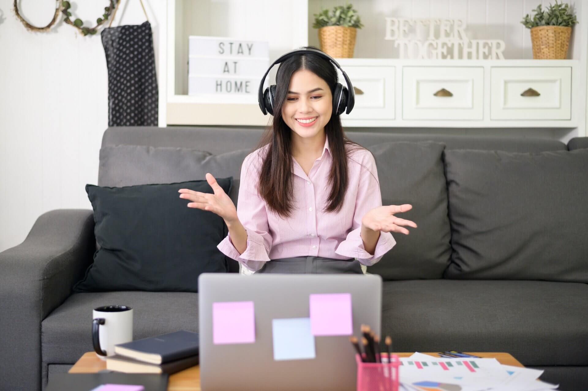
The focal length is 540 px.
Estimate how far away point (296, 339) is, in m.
0.820
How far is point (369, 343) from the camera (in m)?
0.779
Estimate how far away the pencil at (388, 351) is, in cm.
75.6
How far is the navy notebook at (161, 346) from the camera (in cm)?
100.3
